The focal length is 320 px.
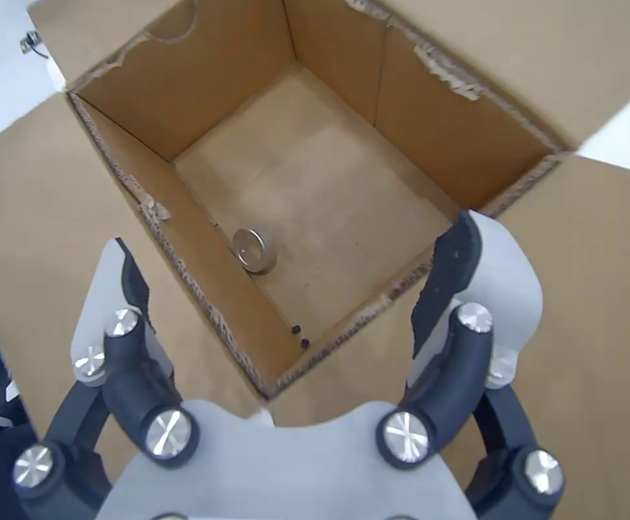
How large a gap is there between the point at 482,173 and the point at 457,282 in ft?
0.711

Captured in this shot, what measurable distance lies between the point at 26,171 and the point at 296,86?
29.8 cm

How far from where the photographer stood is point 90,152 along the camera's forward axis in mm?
214

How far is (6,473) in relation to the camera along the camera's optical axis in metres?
0.493

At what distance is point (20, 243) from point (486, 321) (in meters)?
0.282

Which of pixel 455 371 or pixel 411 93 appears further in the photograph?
pixel 411 93

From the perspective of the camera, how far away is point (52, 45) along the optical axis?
23.8 centimetres

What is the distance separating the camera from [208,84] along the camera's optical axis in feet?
1.062

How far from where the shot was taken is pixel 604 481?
0.144 m

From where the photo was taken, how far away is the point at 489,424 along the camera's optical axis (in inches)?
3.27

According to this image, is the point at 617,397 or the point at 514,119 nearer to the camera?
the point at 617,397

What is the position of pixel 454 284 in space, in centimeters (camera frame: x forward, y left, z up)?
(8.6, -3.6, -0.7)

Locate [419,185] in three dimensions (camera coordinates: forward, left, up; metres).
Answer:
(0.341, -0.110, 0.081)

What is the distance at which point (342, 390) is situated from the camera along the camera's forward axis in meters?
0.174

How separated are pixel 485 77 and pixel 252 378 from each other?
9.30 inches

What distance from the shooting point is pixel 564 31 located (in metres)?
0.176

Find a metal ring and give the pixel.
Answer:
(252,251)

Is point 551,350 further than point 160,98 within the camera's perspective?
No
